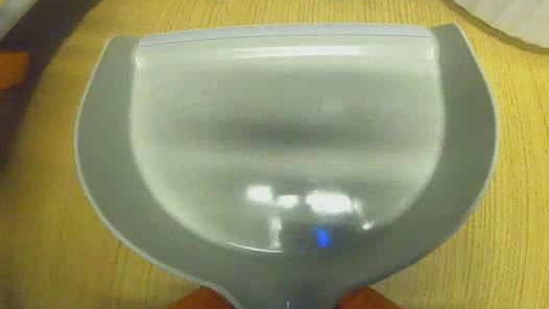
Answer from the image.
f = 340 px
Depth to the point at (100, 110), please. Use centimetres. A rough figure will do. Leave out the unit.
15
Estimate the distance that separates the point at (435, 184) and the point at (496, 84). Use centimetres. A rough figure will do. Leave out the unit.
10
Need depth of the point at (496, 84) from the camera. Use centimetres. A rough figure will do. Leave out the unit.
18
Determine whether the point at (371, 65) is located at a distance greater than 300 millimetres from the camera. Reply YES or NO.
NO.
